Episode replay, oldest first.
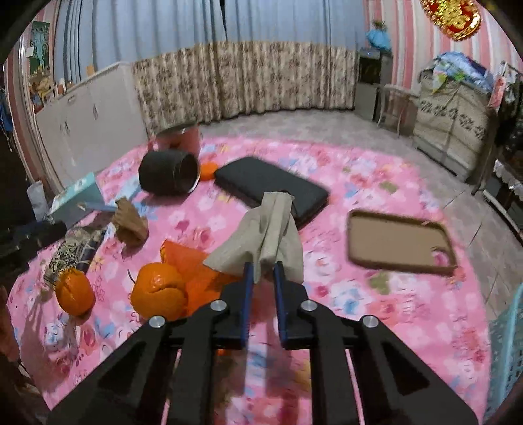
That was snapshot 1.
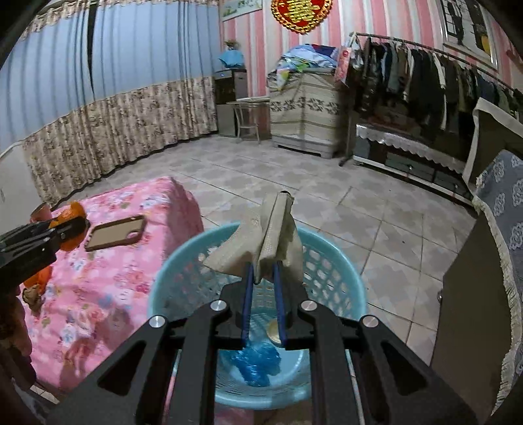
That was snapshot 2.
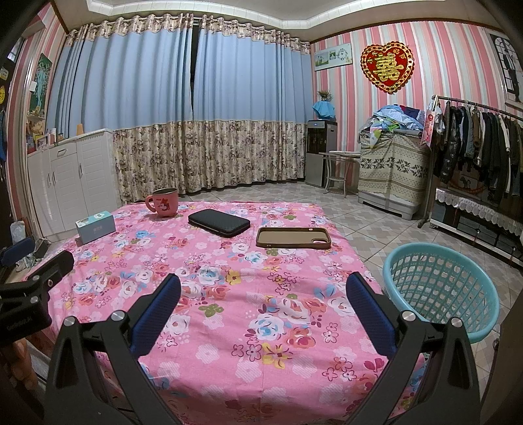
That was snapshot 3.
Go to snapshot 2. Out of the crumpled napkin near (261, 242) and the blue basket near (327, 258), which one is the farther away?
I'd go with the blue basket.
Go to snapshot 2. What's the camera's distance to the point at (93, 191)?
It's roughly 1.62 m from the lens.
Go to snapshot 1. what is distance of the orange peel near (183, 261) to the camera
Around 0.17 m.
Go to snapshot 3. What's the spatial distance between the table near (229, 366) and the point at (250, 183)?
About 2.84 m, straight-line.
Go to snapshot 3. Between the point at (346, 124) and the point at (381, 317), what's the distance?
Close to 3.12 m.
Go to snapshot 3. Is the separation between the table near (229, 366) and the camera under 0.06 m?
no
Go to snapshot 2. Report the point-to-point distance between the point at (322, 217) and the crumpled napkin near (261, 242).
Estimated: 1.06 m.
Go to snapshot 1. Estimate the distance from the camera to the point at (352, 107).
2.43 m, roughly.
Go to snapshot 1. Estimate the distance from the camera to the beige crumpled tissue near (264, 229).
Estimated at 0.14 m.
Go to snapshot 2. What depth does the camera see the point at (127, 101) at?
Roughly 1.77 m.
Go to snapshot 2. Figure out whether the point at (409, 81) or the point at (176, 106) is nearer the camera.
The point at (409, 81) is closer to the camera.
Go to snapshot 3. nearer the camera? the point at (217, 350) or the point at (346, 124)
The point at (217, 350) is nearer the lens.
